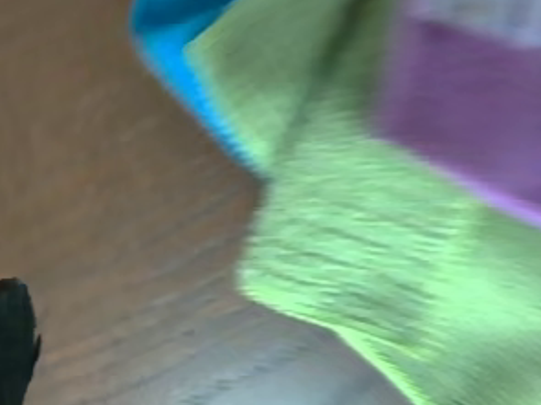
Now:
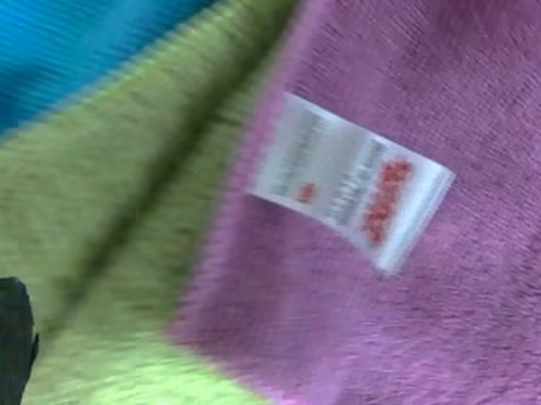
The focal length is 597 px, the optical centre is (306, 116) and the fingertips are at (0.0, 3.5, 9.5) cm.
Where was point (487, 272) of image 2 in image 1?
out of view
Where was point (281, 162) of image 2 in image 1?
out of view
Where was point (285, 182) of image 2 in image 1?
[445, 5]
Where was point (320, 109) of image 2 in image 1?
out of view
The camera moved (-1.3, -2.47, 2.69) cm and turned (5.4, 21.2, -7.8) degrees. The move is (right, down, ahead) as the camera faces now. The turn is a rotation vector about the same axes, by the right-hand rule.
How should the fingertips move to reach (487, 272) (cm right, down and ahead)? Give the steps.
Match in image 1: out of view, so can't triangulate
Depth ≈ 13.5 cm
Right of the camera = (x - centre x) * depth / focal length = (487 - 306) * 13.5 / 597 = 4.1 cm
Down from the camera = (y - centre y) * depth / focal length = (272 - 116) * 13.5 / 597 = 3.5 cm
From the fingertips = (right, down, depth) - fingertips = (4.1, 3.5, 13.5) - (0.0, 3.5, 9.5) = (4.1, 0.0, 4.0) cm
Would the fingertips close on that exact spot? no
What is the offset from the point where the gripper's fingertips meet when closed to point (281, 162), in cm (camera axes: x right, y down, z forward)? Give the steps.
Match in image 1: out of view, so can't triangulate
Depth ≈ 11.6 cm
Right of the camera = (x - centre x) * depth / focal length = (281 - 306) * 11.6 / 597 = -0.5 cm
Down from the camera = (y - centre y) * depth / focal length = (162 - 116) * 11.6 / 597 = 0.9 cm
From the fingertips = (right, down, depth) - fingertips = (-0.5, 0.9, 11.6) - (0.0, 3.5, 9.5) = (-0.5, -2.6, 2.1) cm
Would the fingertips close on that exact spot? no
